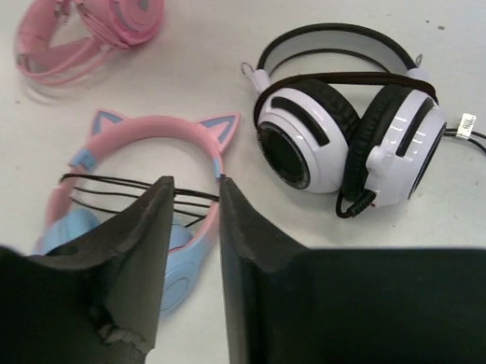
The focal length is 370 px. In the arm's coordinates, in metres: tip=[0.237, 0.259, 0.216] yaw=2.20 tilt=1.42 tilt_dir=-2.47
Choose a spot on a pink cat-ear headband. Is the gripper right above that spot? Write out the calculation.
Pink cat-ear headband: at (157, 133)
Spot straight below the gripper: (259, 278)
Offset right in the picture ≈ -0.104 m
Offset up in the picture ≈ 0.156 m
Picture right, in the arm's axes = (cos(yaw), sin(yaw)) = (cos(2.20), sin(2.20)) = (-0.589, 0.808)
Picture up, in the arm's axes = (-sin(yaw), cos(yaw)) = (-0.808, -0.589)
Move = offset right × picture right + offset up × picture up = -0.104 × (-0.589, 0.808) + 0.156 × (-0.808, -0.589) = (-0.065, -0.176) m
Target = tip + move = (0.237, 0.259) + (-0.065, -0.176) = (0.172, 0.083) m
Length of the move = √((-0.065)² + (-0.176)²) = 0.188 m
Lined up (within 0.02 m)? 0.188 ≥ 0.02, so no
